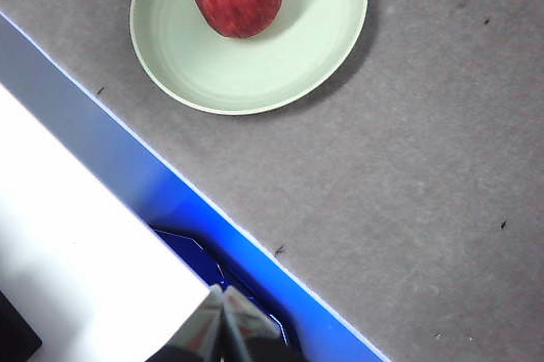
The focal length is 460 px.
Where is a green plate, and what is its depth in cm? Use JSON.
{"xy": [219, 75], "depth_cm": 40.4}
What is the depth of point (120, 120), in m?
0.41
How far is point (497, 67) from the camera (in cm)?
36.5
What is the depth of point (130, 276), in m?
0.38
